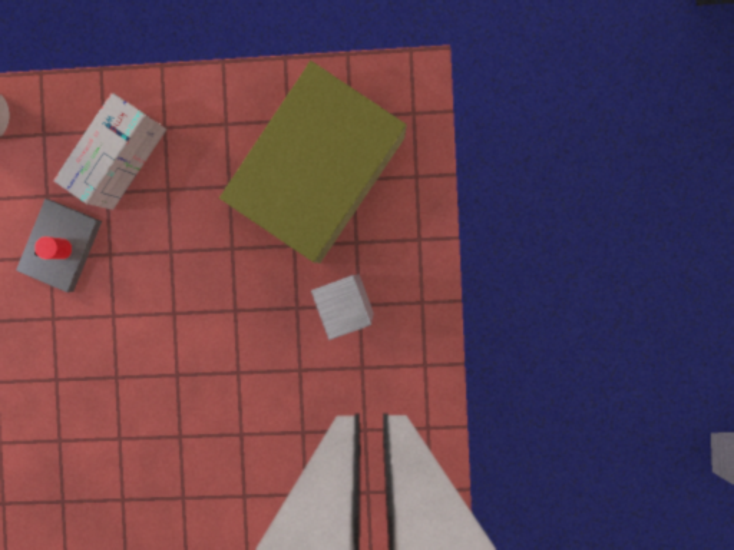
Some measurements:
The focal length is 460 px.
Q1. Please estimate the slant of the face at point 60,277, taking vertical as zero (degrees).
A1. 90 degrees

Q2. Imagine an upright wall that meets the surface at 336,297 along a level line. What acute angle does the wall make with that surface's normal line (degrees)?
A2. 0 degrees

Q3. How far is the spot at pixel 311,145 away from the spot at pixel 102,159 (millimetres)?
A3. 169 mm

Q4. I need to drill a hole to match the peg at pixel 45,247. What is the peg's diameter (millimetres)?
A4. 19 mm

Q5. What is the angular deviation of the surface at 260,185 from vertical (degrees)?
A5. 90 degrees

